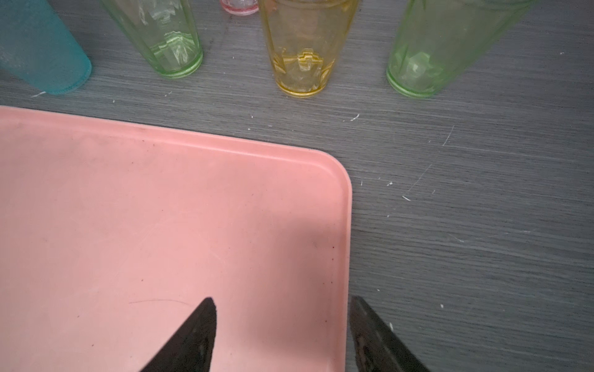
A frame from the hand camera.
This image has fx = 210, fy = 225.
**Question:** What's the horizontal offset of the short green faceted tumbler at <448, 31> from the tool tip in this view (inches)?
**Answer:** Right by 4.9 in.

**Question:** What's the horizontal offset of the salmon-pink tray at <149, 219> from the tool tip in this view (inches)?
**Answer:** Left by 4.5 in.

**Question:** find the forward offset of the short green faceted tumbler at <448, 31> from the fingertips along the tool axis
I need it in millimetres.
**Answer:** 124 mm.

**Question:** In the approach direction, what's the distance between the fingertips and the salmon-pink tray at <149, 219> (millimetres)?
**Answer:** 87 mm.

